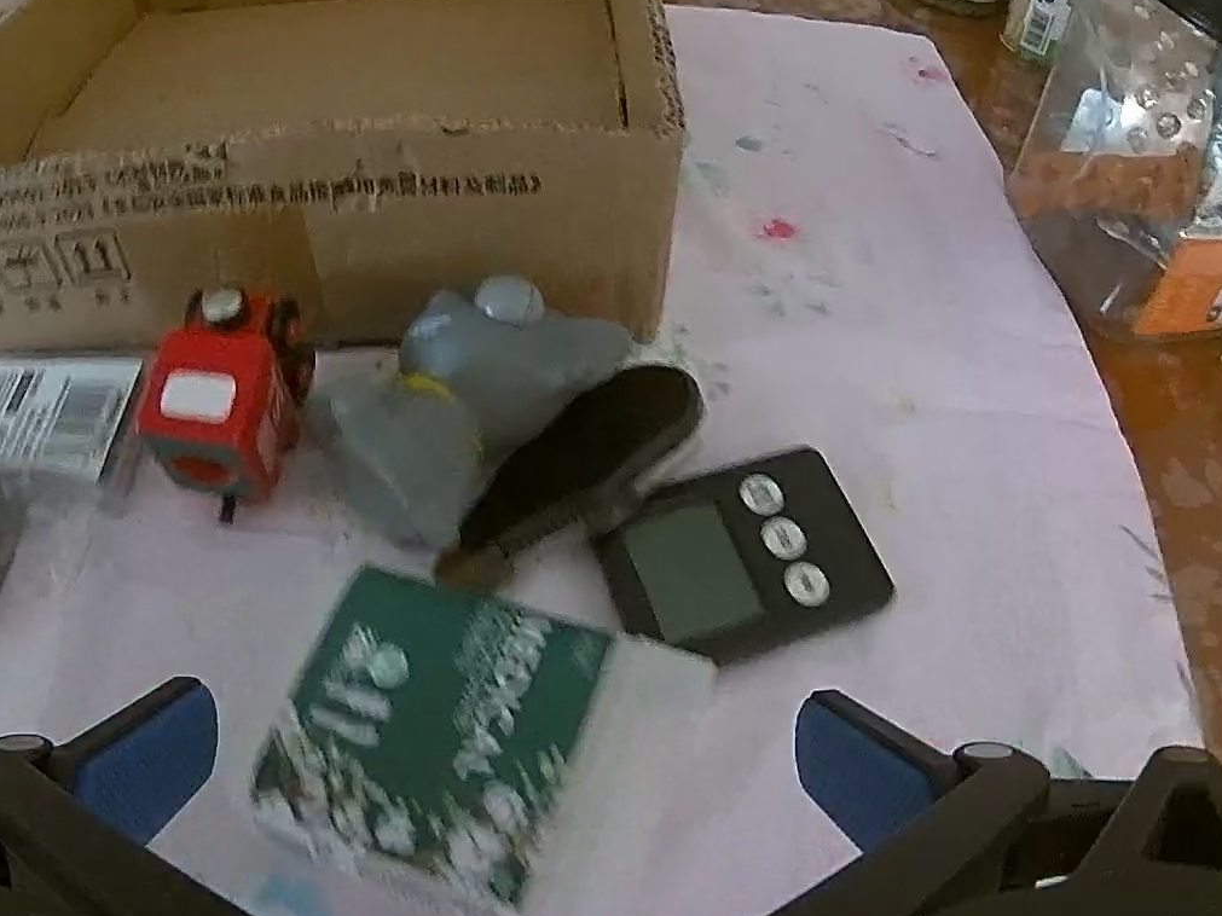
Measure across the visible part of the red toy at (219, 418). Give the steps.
True span ≈ 5.0 cm
Endpoints: (201, 491), (251, 295)
Apparent span = √((251 − 201)² + (491 − 295)²) = 202 px
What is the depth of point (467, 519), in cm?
21.2
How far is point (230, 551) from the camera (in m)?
0.229
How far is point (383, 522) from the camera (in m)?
0.218
